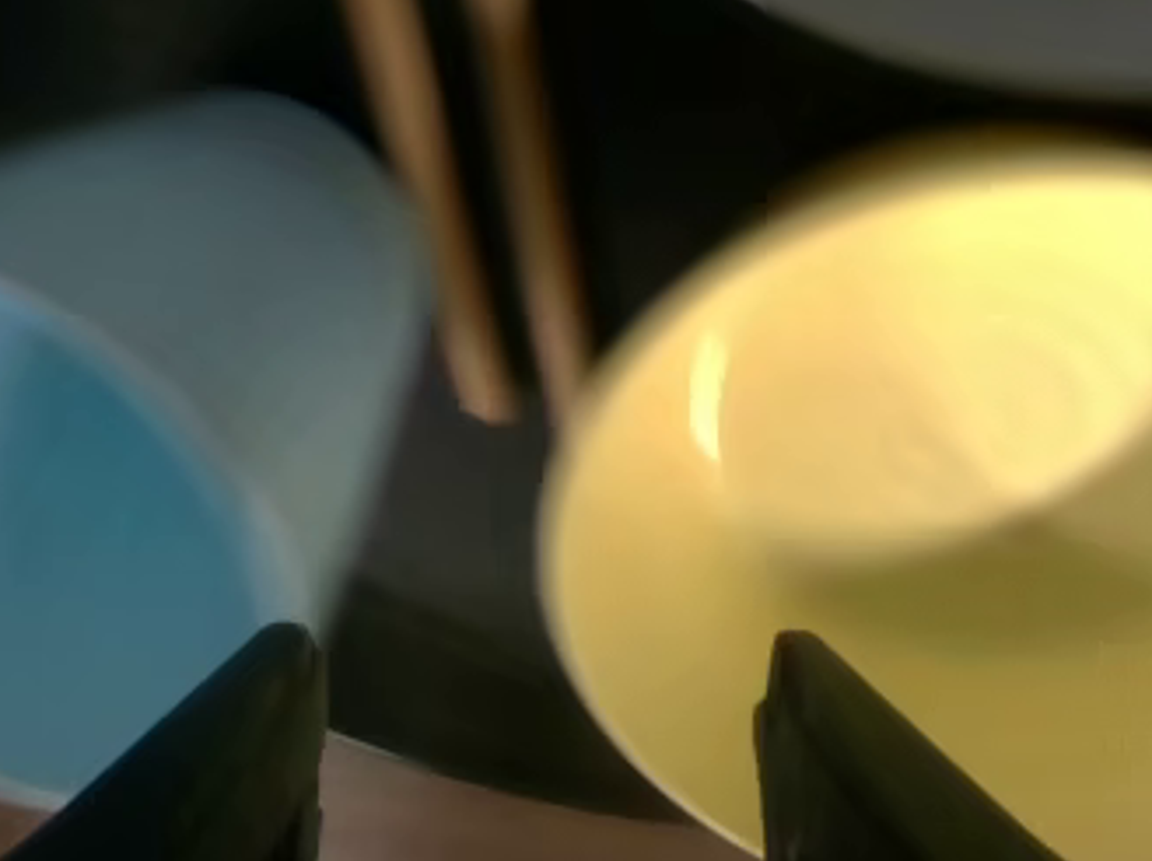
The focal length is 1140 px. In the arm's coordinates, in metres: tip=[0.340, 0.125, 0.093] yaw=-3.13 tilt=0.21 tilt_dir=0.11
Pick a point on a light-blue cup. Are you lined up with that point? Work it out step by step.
Light-blue cup: at (1, 411)
Where the gripper would land: (619, 377)
Error right in the picture ~ -0.088 m
Error up in the picture ~ -0.017 m
Picture right, in the arm's axes = (cos(yaw), sin(yaw)) = (cos(-3.13), sin(-3.13)) = (-1.000, -0.012)
Picture up, in the arm's axes = (-sin(yaw), cos(yaw)) = (0.012, -1.000)
Move = error right * picture right + error up * picture up = -0.088 * (-1.000, -0.012) + (-0.017) * (0.012, -1.000) = (0.088, 0.018) m
Target = tip + move = (0.340, 0.125) + (0.088, 0.018) = (0.428, 0.143) m
Distance to move = sqrt(0.088**2 + 0.018**2) = 0.090 m
Lined up (within 0.02 m)? 0.090 >= 0.02, so no
